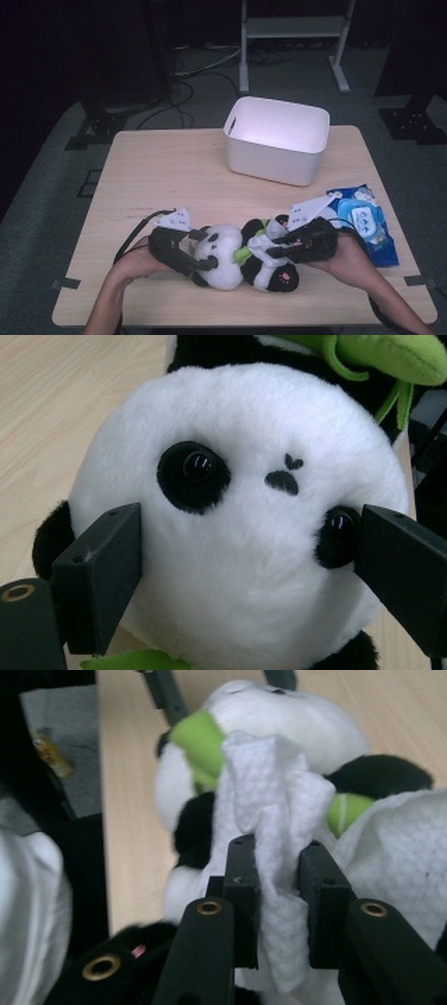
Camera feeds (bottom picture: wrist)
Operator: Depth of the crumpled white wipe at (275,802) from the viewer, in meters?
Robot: The range from the camera to the crumpled white wipe at (275,802) is 0.096 m.
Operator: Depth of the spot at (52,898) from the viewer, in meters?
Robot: The range from the camera to the spot at (52,898) is 0.304 m.
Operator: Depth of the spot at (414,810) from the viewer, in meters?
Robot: The range from the camera to the spot at (414,810) is 0.079 m.
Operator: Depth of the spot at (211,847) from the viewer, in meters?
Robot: The range from the camera to the spot at (211,847) is 0.118 m.
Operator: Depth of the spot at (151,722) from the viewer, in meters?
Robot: The range from the camera to the spot at (151,722) is 0.319 m.
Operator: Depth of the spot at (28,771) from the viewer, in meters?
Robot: The range from the camera to the spot at (28,771) is 0.446 m.
